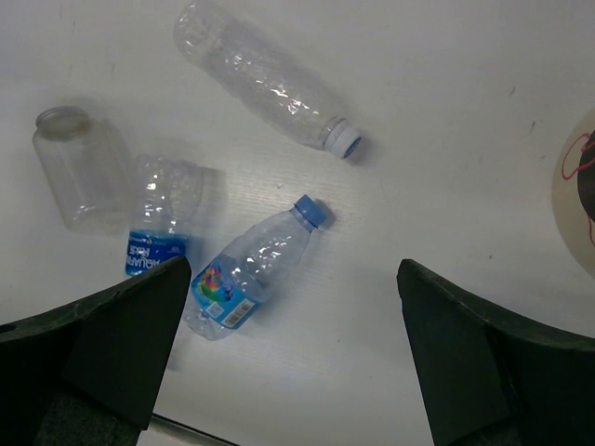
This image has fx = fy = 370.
Question: Estimate the distance between the camera and point (411, 385). [millimeters] Return JSON.
Answer: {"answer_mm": 340}

Question: Estimate the distance between the camera and point (204, 116). [millimeters] Return JSON.
Answer: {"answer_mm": 401}

Question: Estimate the distance between the camera and point (355, 26). [millimeters] Return JSON.
Answer: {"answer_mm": 362}

